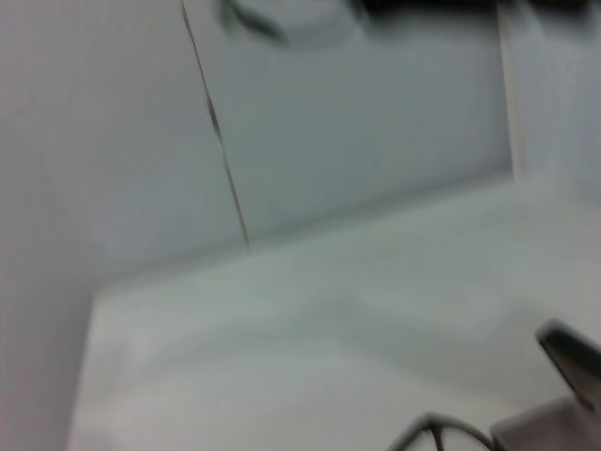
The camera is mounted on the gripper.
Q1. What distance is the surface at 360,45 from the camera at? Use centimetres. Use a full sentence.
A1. Measured from the camera, the surface at 360,45 is 76.1 cm away.

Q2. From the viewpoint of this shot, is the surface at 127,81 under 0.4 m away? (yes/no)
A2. No

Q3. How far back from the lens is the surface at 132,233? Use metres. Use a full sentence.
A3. The z-distance from the camera to the surface at 132,233 is 0.775 m.

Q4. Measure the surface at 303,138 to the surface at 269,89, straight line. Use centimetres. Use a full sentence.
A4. Measured in 3D, the distance from the surface at 303,138 to the surface at 269,89 is 7.2 cm.

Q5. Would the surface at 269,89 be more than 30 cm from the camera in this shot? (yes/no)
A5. Yes

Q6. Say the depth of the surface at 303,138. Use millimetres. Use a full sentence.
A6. The depth of the surface at 303,138 is 783 mm.

